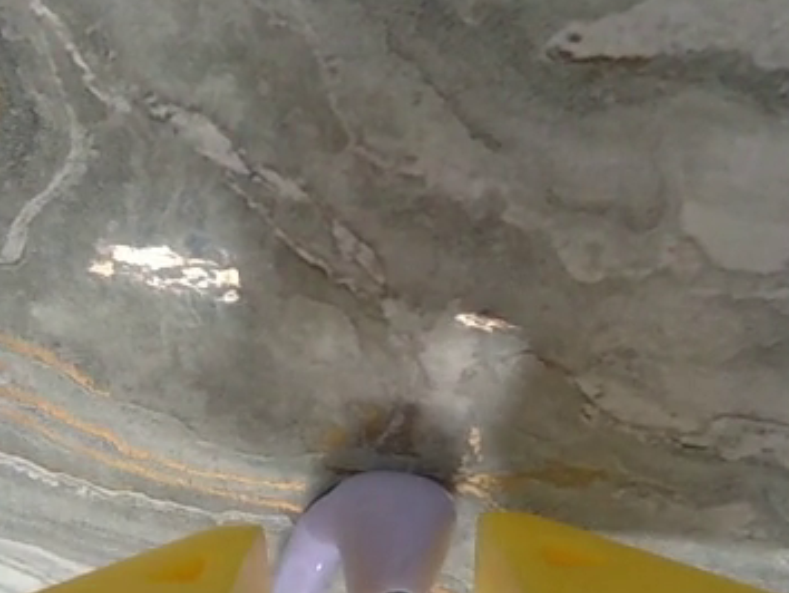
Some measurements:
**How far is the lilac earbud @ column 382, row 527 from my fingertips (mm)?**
5 millimetres.

